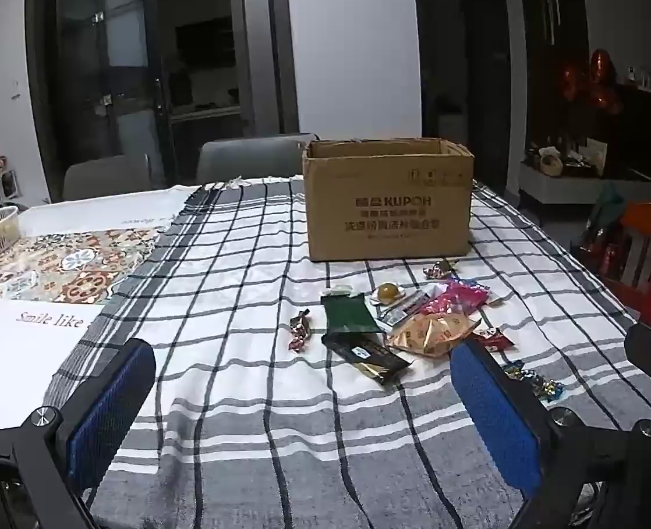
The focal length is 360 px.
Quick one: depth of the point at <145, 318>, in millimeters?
I'd say 411 millimeters.
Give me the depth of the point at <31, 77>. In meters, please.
1.333 meters, roughly.
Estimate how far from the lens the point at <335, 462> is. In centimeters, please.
24.3 centimeters, roughly.
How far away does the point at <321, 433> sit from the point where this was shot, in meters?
Depth: 0.268 meters.
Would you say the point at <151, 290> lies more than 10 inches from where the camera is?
yes
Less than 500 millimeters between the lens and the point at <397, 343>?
yes
